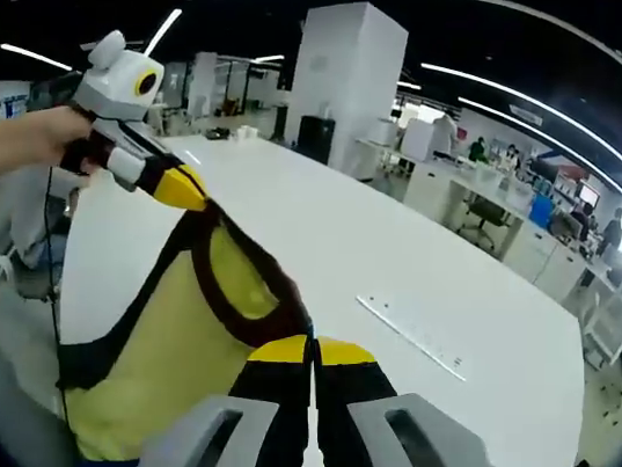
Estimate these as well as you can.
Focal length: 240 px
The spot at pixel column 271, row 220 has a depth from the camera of 2.3ft.
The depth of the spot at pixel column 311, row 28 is 8.1ft.
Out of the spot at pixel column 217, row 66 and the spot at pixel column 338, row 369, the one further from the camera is the spot at pixel column 217, row 66.
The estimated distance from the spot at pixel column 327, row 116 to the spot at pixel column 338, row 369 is 9.8ft.
